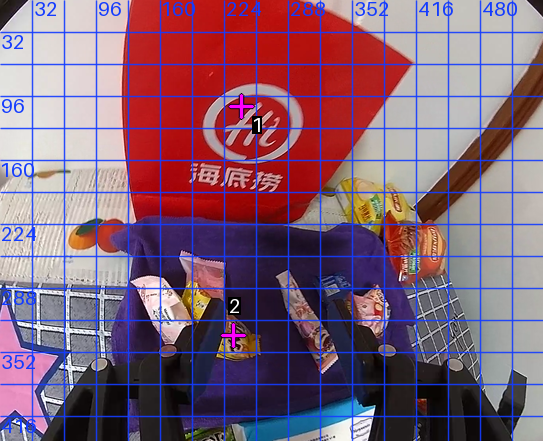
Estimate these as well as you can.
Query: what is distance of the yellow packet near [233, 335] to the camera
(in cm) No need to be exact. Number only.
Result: 18
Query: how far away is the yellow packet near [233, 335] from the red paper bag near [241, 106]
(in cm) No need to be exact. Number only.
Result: 19
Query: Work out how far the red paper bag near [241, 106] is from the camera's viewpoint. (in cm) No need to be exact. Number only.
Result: 18
